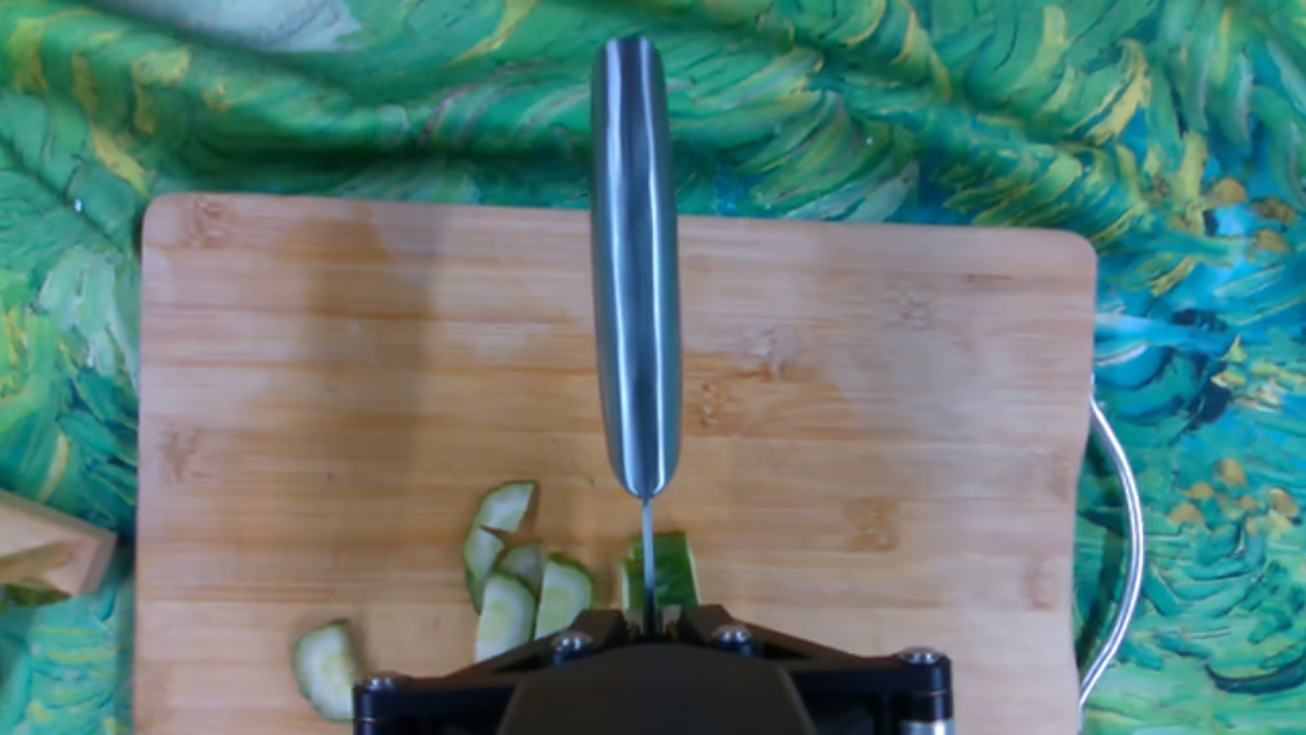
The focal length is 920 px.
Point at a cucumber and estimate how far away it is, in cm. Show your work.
Location: (323, 656)
Edges: (298, 682), (360, 666)
Apparent span = √((360 − 298)² + (682 − 666)²) = 64 px
Real span ≈ 2.1 cm
Distance = focal length × real span ÷ apparent span = 920 × 2.1 ÷ 64 = 30.2 cm
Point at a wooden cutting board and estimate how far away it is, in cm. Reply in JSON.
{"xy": [370, 386], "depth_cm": 32.3}
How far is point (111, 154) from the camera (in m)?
0.317
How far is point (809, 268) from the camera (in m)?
0.335
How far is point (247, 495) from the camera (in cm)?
32.0
